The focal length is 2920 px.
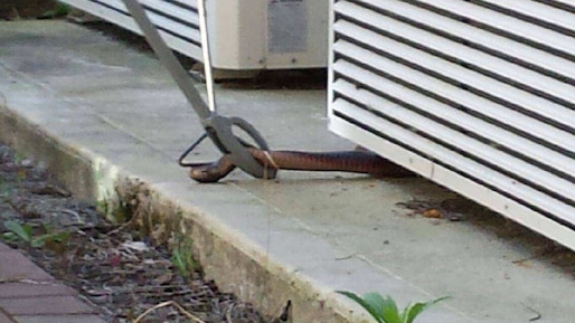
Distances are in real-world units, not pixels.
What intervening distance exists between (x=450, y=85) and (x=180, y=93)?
7.33 ft

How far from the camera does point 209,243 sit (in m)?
5.55

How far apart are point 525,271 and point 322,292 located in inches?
16.2

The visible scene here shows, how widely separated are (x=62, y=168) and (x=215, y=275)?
1.34 meters

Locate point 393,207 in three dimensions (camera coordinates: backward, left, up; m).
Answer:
(-5.75, -0.21, -0.09)

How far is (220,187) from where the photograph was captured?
236 inches

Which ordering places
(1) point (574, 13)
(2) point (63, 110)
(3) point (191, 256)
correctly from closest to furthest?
(1) point (574, 13)
(3) point (191, 256)
(2) point (63, 110)

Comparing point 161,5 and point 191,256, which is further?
point 161,5

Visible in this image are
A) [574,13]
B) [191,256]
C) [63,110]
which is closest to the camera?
[574,13]

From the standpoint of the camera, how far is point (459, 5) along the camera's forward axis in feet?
17.6

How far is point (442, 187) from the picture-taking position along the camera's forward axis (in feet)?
19.9

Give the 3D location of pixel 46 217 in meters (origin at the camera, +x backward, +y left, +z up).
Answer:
(-6.41, 0.53, -0.12)

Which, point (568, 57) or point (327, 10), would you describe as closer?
point (568, 57)

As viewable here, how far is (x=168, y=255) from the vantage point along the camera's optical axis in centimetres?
586

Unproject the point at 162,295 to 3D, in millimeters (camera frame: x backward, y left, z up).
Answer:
(-5544, 237, -255)

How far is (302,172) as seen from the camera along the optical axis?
6.25 metres

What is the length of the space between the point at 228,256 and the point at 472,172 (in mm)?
476

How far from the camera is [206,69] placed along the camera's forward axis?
6132mm

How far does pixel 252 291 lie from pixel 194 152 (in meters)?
1.24

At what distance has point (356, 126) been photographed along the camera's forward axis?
6.14 m

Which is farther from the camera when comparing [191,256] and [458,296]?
[191,256]

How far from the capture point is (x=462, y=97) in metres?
5.39

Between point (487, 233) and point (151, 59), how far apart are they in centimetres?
319
